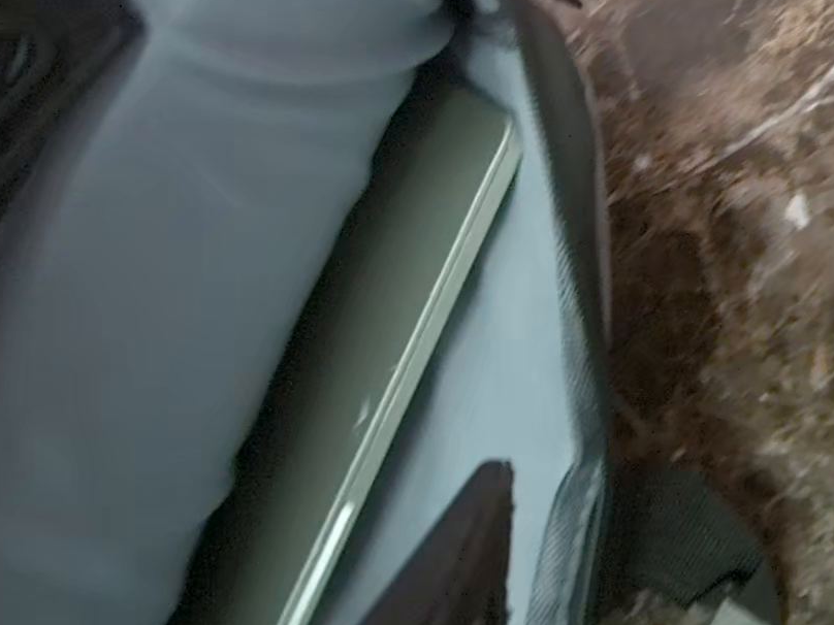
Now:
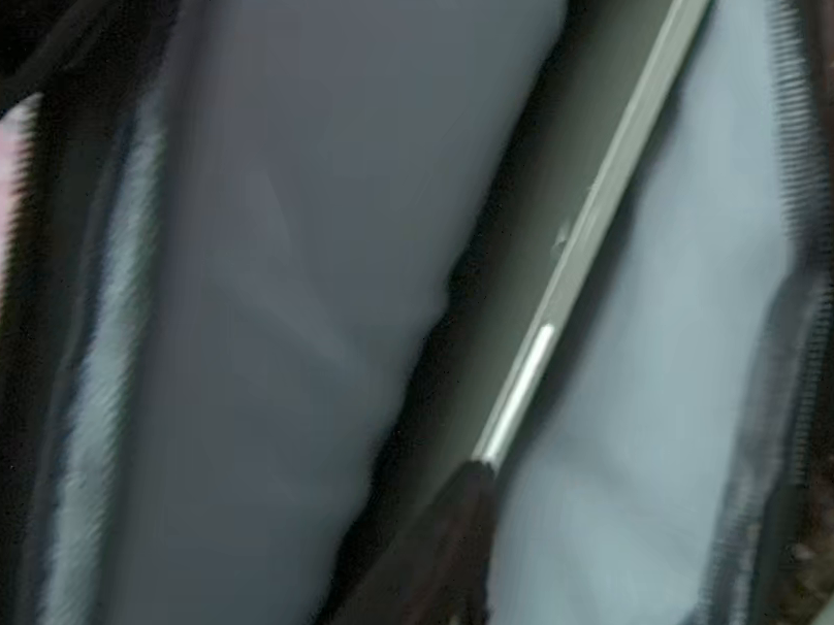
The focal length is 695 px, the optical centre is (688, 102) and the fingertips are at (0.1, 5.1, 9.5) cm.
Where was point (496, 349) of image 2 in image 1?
[289, 536]
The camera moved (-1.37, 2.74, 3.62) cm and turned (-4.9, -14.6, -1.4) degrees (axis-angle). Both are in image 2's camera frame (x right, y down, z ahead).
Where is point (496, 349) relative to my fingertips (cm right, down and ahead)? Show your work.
Match in image 1: (289, 536)
Lens distortion: small, but non-square pixels can throw off triangulation
Depth by eye ≈ 18.8 cm
Right of the camera ≈ -5.2 cm
Down from the camera ≈ 6.2 cm
From the fingertips = (right, down, depth) - fingertips = (-5.2, 6.2, 18.8) - (0.1, 5.1, 9.5) = (-5.3, 1.1, 9.3) cm
Would closing now pinch that exact spot? no
